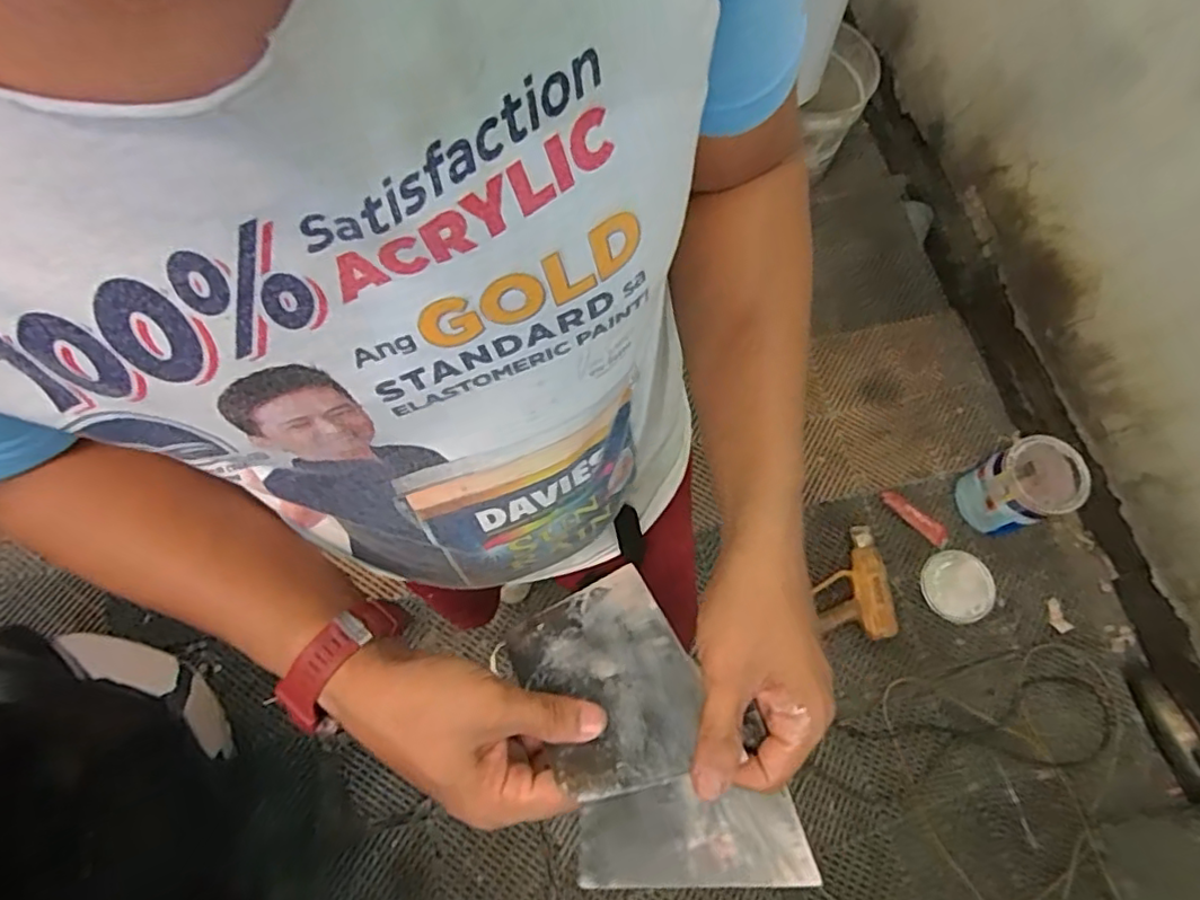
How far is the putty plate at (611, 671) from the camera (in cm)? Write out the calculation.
Edge pixels: (564, 598), (665, 783)
Real span ≈ 12.7 cm
Span in the image = sqrt((665 - 564)^2 + (783 - 598)^2) = 211 px
Focal length ≈ 670 px
Distance = focal length * real span / span in the image = 670 * 12.7 / 211 = 40.3 cm
